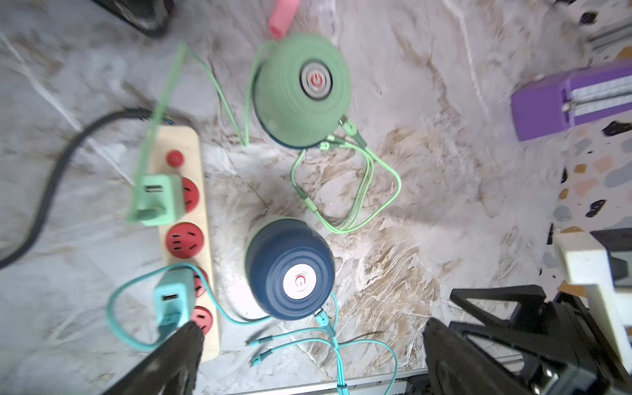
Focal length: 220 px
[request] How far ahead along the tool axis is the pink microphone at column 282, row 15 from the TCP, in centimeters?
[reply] 25.8 cm forward.
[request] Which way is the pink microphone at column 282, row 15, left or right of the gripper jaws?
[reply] Left!
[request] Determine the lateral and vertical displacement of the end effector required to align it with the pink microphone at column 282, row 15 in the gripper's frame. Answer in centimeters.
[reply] 3.4 cm left; 15.5 cm up.
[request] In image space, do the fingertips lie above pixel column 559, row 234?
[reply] No.
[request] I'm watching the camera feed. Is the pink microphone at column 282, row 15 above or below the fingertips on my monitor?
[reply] Above.
